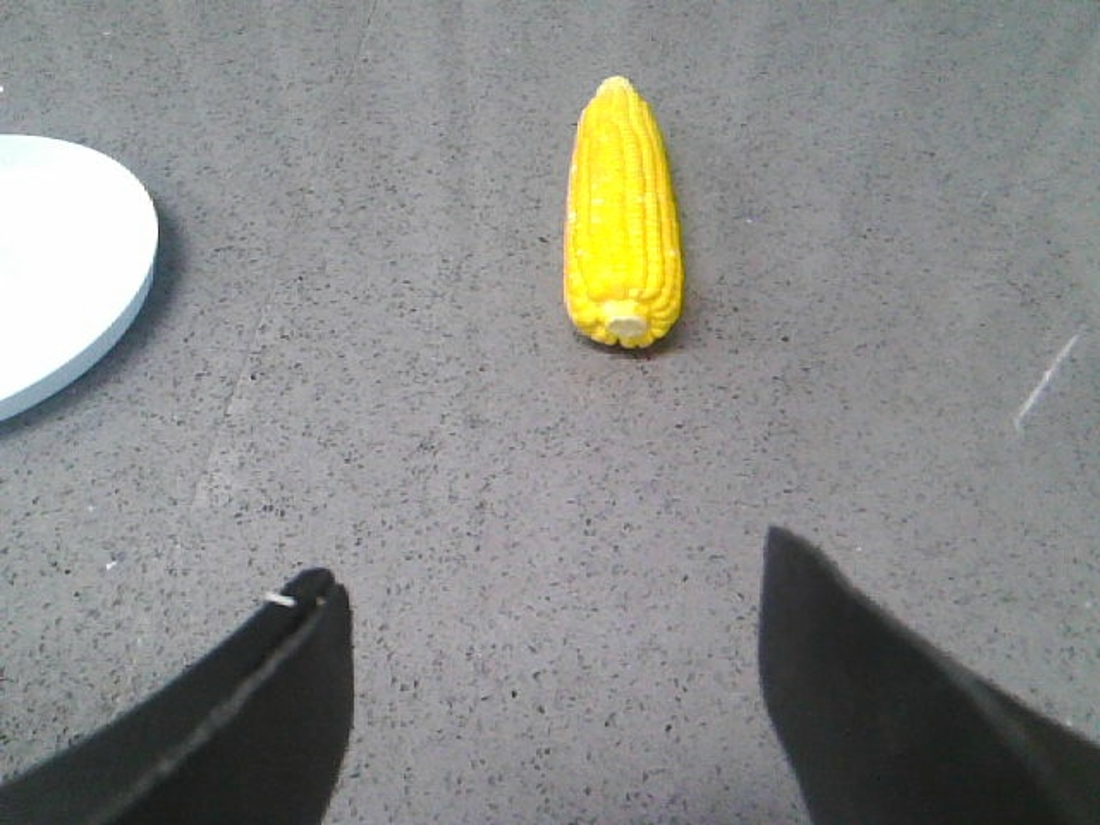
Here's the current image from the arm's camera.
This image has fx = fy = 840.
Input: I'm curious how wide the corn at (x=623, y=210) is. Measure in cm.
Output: 5.0 cm.
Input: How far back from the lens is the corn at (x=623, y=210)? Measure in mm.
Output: 367 mm.
